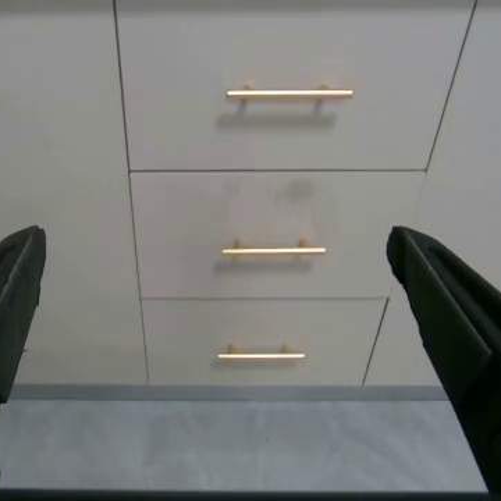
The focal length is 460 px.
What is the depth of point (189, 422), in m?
0.852
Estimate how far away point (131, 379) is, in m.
0.804
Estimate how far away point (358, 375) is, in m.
0.785
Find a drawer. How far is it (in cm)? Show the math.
Position in the image: (202, 48)
Edges: (123, 84), (448, 84)
Apparent size = 448 − 123 = 325 px
True size ≈ 37.3 cm
Depth = focal length × true size ÷ apparent size = 460 × 37.3 ÷ 325 = 52.8 cm
